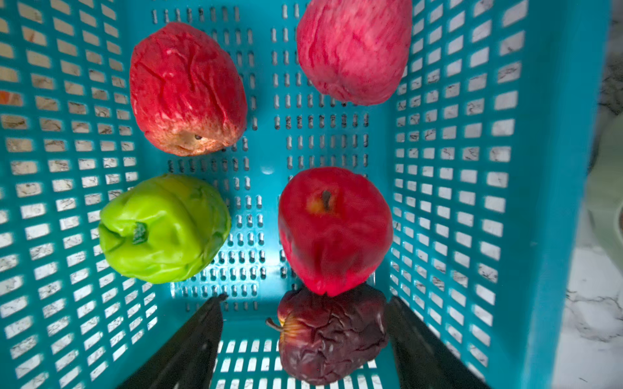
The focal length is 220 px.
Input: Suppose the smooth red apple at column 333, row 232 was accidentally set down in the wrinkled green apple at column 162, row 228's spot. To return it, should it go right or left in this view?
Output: Right
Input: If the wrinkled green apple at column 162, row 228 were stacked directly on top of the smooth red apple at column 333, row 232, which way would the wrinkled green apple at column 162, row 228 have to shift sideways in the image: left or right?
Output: Right
